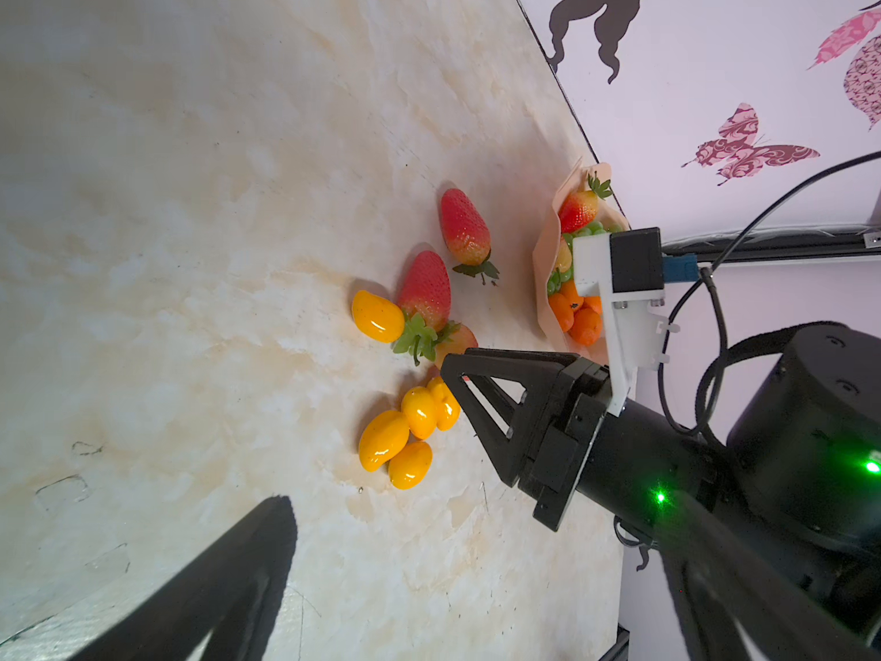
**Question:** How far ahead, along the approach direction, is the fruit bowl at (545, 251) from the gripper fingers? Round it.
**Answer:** 29 cm from the fingertips.

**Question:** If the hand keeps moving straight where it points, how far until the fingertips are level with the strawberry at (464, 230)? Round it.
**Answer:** 23 cm ahead.

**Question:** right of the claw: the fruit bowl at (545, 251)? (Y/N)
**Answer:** Y

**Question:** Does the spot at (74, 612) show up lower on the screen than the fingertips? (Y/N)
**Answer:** Y.

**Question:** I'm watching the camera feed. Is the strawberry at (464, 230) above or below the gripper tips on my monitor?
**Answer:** In the 2D image, the strawberry at (464, 230) is above the gripper tips.

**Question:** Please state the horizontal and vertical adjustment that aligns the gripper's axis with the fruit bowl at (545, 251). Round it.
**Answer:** The gripper should go 7 cm to the right and 4 cm down.

